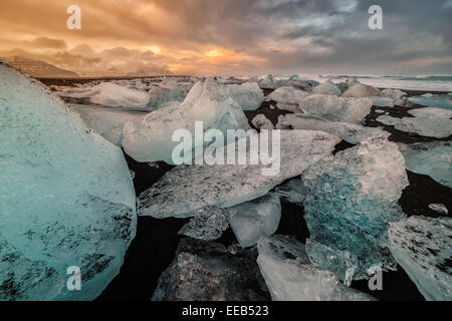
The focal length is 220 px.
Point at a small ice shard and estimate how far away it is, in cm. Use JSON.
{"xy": [232, 179], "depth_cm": 100.6}
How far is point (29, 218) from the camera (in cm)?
66.3
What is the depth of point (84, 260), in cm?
71.1
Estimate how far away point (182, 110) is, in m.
1.344
